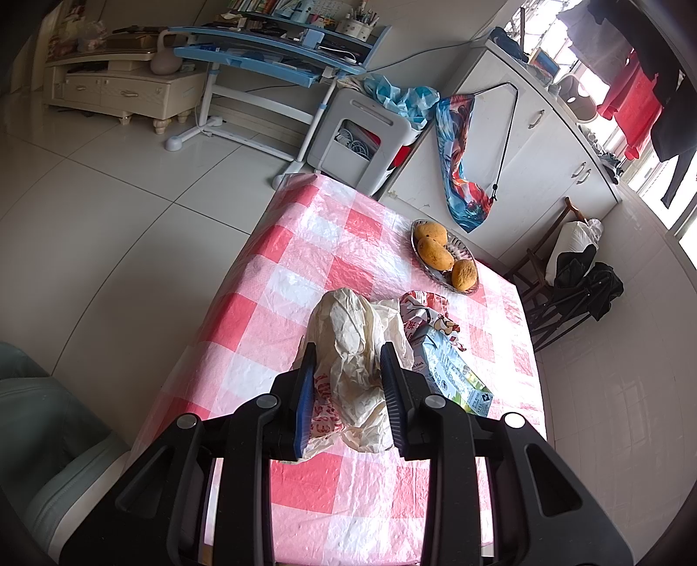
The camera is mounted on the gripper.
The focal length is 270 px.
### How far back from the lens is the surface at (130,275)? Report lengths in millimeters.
approx. 578 mm

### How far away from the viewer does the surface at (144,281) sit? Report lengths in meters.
approx. 0.594 m

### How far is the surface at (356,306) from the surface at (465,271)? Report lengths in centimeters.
approx. 33.5 cm

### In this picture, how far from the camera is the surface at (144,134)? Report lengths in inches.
approx. 35.6 in

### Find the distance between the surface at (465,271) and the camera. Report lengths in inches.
approx. 15.9 in

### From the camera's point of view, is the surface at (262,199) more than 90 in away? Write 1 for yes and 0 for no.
0

